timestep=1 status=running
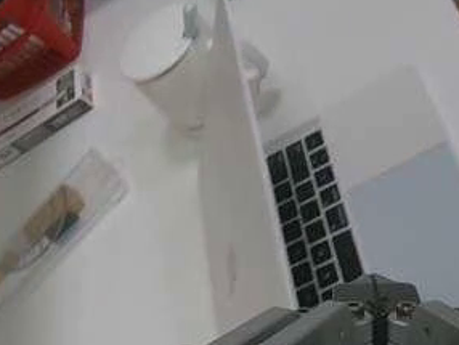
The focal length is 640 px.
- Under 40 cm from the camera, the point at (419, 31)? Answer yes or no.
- no
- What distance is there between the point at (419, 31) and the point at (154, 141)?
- 28.2 cm
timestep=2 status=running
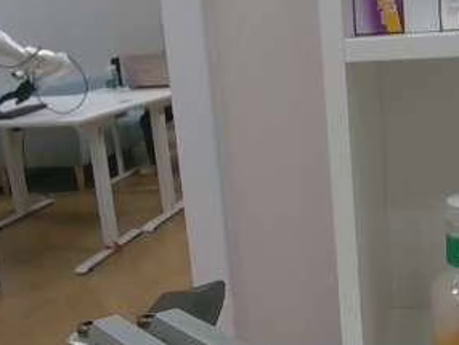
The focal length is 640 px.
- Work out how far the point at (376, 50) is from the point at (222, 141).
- 35.8 cm
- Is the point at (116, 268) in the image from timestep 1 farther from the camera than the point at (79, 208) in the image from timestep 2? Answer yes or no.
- no
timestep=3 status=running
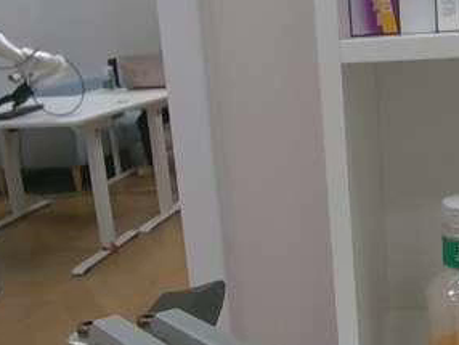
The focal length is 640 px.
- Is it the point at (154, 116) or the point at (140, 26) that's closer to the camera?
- the point at (154, 116)
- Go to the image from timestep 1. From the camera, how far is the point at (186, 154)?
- 61.2 cm
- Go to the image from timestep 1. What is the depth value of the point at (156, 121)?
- 66.4 cm
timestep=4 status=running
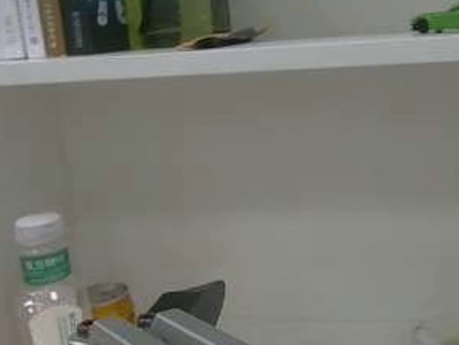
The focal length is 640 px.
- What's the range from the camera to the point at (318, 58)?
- 46.6 cm
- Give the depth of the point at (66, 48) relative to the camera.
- 58.2 cm
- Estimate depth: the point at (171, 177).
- 79.3 cm
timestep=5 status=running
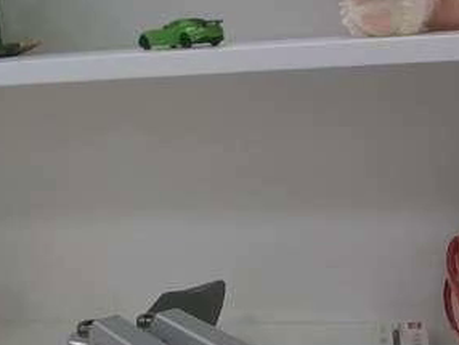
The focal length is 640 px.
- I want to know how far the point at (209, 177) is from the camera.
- 76.4 cm
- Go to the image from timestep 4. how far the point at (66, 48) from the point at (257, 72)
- 22.6 cm
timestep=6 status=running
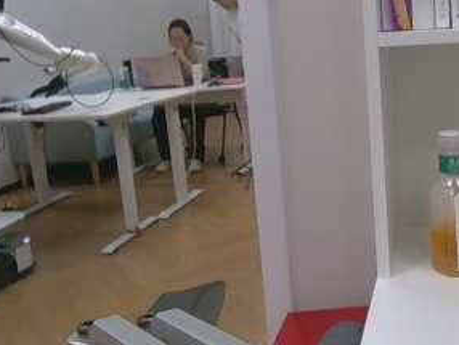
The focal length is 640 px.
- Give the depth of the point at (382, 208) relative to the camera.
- 86.3 cm
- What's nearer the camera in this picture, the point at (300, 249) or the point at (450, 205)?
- the point at (450, 205)
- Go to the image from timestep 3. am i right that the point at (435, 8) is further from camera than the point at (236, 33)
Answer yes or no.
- no
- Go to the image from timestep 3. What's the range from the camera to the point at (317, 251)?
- 80.5 cm
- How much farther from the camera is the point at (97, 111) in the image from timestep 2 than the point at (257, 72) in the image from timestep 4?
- 262.2 cm
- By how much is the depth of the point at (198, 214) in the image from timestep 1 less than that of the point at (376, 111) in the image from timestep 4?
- 12.8 cm
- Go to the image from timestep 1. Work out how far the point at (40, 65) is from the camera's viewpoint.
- 79.7 cm
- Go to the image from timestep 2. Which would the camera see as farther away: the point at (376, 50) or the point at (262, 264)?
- the point at (262, 264)
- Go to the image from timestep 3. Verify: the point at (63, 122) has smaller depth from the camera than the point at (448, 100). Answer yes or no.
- no
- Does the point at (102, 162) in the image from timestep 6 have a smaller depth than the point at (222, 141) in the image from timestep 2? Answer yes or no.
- no
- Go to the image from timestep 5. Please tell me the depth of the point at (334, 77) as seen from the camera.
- 69.1 cm
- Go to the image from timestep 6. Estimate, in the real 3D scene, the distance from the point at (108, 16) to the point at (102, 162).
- 153.4 cm
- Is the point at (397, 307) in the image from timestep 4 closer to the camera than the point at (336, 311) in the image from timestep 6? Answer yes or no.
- yes
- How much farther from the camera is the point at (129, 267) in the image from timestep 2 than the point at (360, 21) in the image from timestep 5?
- 267.3 cm
